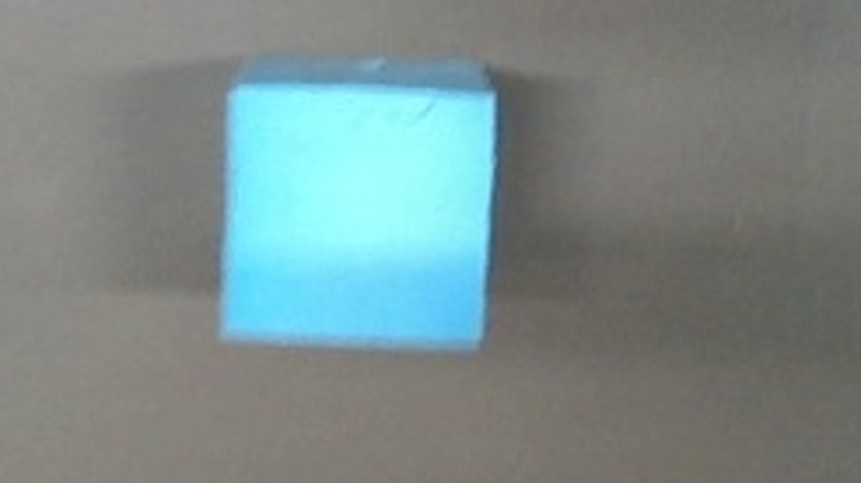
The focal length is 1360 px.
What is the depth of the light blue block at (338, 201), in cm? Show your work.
Real size ~ 5.9 cm
Opposite edges: (228, 197), (490, 208)
Size in pixels = sqrt((490 - 228)**2 + (208 - 197)**2) = 262 px
Distance from the camera = focal length * real size / size in pixels = 1360 * 5.9 / 262 = 30.6 cm
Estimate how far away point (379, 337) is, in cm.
31.1
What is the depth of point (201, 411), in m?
0.37
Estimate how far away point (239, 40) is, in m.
0.36
